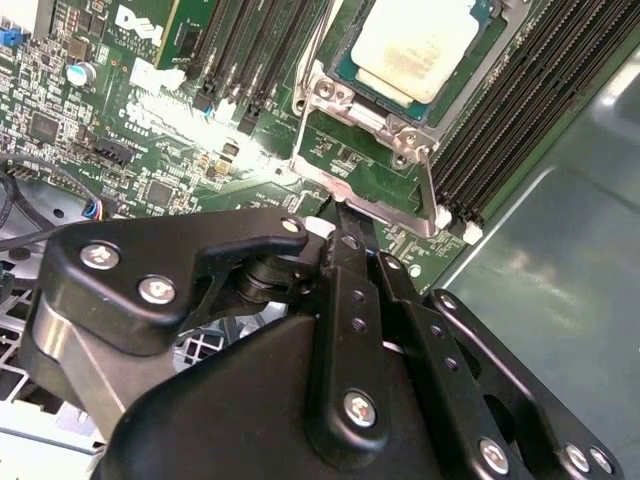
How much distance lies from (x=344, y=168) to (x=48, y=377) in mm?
154

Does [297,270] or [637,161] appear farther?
[637,161]

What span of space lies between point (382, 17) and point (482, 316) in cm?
14.4

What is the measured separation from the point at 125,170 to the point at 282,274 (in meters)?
0.128

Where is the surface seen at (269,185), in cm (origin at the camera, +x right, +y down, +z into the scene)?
(-2.5, -2.7, 20.4)

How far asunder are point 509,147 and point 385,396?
0.552 ft

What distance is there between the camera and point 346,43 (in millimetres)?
168

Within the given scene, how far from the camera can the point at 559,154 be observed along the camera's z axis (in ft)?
0.634

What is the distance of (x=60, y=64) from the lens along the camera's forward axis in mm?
171

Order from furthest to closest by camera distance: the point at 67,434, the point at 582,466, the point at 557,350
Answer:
the point at 67,434, the point at 557,350, the point at 582,466

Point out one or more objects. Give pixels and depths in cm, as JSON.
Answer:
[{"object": "thin metal lever rod", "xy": [427, 184], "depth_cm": 19.5}, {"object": "cpu cover", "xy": [369, 109], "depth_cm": 18.0}]

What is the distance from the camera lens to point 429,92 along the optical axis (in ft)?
0.572

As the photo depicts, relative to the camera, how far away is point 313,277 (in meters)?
0.117

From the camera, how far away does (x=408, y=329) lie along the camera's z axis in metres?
0.095

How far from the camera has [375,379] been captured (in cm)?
7.0

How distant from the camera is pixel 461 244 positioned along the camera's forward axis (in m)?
0.226

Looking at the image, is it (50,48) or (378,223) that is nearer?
(50,48)

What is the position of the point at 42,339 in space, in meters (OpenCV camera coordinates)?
(-0.050, 0.018, 0.071)
